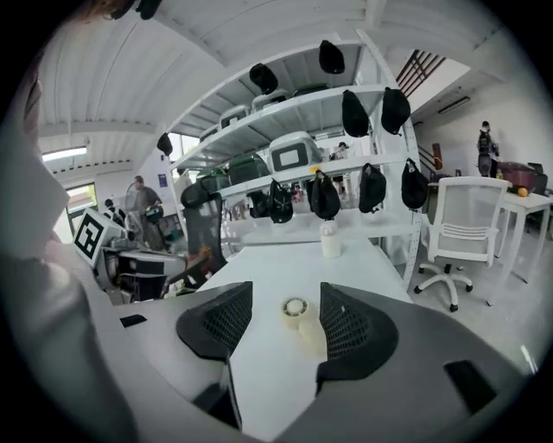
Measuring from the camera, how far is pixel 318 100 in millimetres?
570

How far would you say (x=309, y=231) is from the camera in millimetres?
835

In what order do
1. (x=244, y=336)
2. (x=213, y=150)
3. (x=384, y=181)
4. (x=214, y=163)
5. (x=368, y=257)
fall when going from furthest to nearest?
(x=214, y=163), (x=213, y=150), (x=384, y=181), (x=368, y=257), (x=244, y=336)

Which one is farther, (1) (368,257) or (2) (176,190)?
(2) (176,190)

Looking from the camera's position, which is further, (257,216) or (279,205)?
(257,216)

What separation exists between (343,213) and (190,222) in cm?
132.0

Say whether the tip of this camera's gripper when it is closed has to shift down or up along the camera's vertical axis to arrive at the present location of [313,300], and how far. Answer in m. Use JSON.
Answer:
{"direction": "down", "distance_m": 0.151}

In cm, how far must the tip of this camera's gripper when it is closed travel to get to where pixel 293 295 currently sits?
27.3

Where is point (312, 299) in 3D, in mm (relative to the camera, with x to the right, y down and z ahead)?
(76, 204, 301)

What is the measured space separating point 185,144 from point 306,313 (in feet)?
20.512

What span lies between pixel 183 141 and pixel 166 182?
6.642 ft

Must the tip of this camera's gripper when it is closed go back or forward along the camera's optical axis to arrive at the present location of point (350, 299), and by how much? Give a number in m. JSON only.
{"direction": "back", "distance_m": 0.043}

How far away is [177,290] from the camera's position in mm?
624

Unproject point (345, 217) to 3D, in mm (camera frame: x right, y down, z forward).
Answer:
(510, -22, 1004)

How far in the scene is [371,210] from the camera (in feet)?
2.083

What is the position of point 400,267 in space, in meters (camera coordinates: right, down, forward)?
(1.300, 0.523, 1.099)

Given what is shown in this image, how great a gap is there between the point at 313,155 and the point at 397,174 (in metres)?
0.724

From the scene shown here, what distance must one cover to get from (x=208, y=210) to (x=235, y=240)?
0.320m

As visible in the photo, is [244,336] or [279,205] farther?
[279,205]

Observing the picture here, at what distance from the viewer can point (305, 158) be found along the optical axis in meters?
0.728

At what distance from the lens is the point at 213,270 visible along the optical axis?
2.628 feet

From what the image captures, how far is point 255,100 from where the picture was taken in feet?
2.445

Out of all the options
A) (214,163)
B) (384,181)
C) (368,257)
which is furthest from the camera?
(214,163)

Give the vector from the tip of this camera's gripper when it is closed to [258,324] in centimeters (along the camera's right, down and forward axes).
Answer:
(-4.8, 18.9, 14.9)

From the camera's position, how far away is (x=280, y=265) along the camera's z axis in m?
0.492

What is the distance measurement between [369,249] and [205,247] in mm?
916

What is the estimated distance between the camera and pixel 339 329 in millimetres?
64
